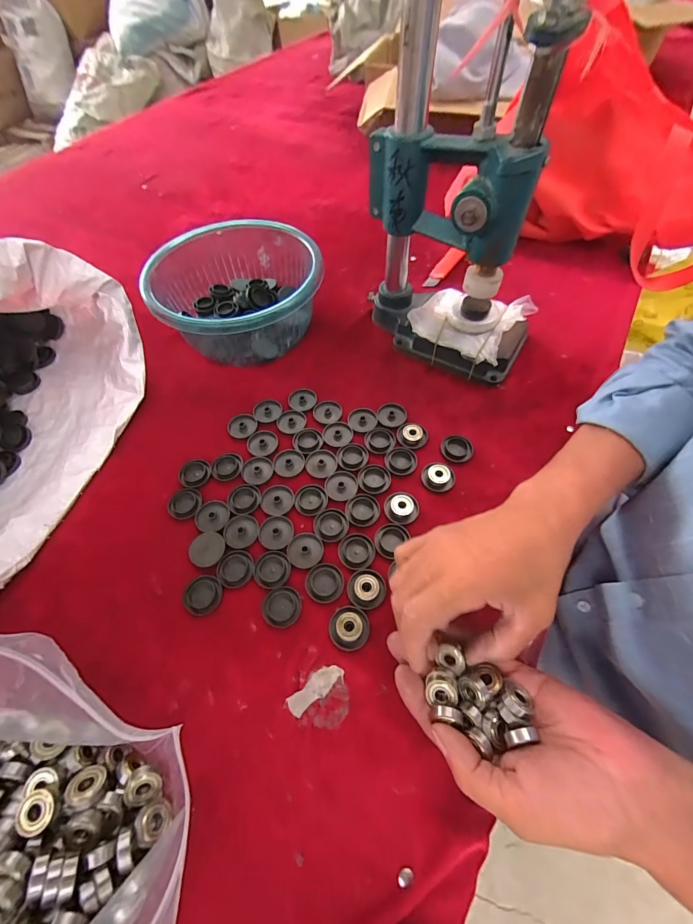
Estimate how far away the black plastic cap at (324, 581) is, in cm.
32.1
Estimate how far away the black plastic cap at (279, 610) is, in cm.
31.1
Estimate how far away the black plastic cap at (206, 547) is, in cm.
33.8
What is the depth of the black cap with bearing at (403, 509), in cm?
35.3
